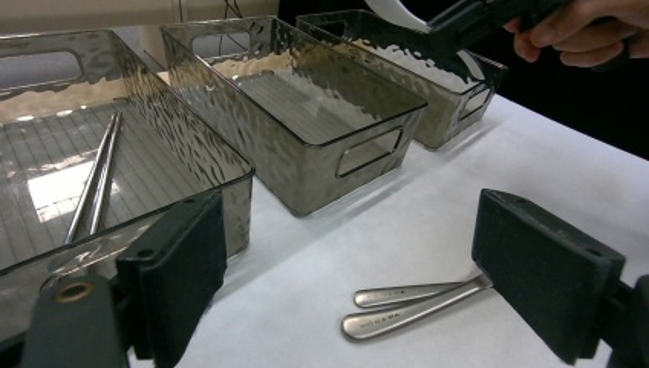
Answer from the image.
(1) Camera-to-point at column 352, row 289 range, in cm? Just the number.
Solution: 24.2
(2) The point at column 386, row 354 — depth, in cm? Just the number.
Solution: 21.1
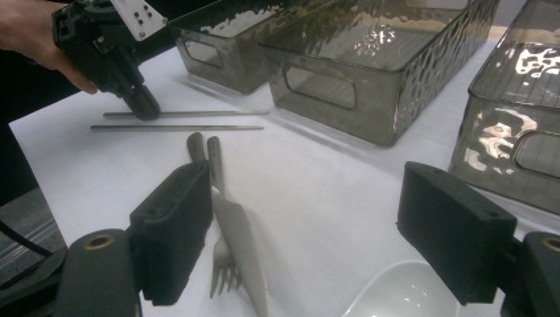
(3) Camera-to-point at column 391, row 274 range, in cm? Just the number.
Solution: 18.1
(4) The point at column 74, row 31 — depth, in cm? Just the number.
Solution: 27.3
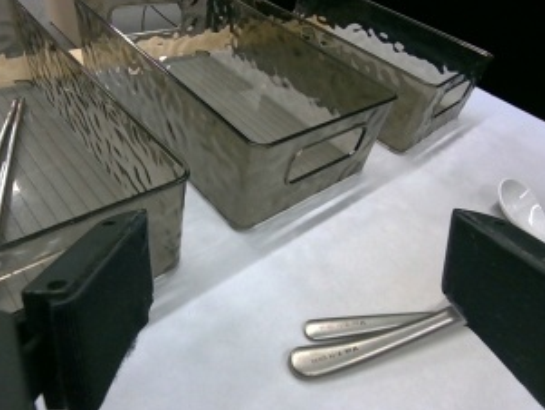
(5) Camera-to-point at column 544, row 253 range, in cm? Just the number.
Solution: 7.5
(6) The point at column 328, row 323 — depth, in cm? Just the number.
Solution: 23.9
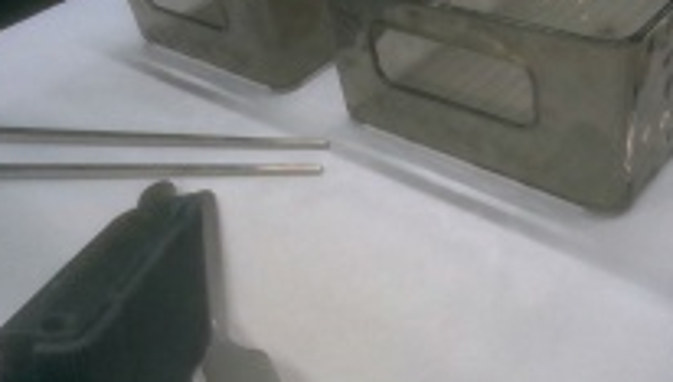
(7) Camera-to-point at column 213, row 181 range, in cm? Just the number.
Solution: 34.3
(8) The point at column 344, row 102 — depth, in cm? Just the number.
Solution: 35.5
